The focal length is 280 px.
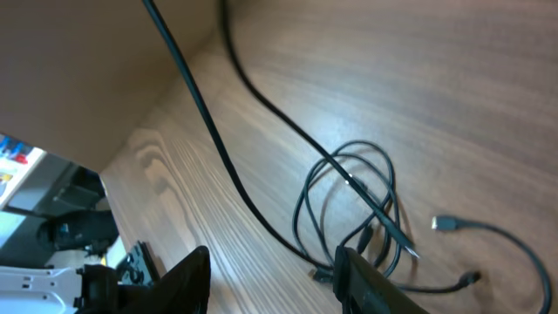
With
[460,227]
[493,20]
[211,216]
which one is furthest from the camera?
[211,216]

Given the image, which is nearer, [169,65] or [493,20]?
[493,20]

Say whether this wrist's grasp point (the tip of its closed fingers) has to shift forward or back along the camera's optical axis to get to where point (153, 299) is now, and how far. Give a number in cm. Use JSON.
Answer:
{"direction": "back", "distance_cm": 3.6}

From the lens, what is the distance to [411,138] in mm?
408

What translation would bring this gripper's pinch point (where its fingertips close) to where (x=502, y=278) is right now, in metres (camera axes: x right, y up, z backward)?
(0.238, -0.093, -0.198)

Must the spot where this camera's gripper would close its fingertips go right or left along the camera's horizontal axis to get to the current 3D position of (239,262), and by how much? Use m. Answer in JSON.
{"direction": "left", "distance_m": 0.062}

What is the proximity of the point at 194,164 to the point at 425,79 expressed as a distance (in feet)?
1.61

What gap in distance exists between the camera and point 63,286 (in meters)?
0.39

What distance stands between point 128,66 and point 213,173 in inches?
17.90

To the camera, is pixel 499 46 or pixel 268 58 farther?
pixel 268 58

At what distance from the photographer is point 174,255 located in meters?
0.56

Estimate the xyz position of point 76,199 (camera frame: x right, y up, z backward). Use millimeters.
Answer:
(-1545, -333, -2167)

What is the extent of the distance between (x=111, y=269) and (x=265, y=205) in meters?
0.27

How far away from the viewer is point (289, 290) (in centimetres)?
40.9

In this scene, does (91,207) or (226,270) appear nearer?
(226,270)

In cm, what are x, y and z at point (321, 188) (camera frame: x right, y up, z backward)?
(7.2, -5.2, -45.1)

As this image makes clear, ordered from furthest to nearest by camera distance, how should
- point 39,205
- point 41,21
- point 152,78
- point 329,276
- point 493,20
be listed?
point 39,205, point 152,78, point 41,21, point 493,20, point 329,276

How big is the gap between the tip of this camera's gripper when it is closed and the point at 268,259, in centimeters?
37.5

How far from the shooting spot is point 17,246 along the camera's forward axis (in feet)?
6.84

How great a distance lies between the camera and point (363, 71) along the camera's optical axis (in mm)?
506

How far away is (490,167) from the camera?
1.118ft

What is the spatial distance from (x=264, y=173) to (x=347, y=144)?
0.531 ft

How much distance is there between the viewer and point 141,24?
778mm

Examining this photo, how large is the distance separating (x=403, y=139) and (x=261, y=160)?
0.25 metres

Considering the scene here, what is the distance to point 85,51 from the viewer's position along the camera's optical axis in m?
0.73

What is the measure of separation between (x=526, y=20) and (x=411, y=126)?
20.9 centimetres

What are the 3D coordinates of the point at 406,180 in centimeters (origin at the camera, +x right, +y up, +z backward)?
(17.9, -3.4, -38.7)
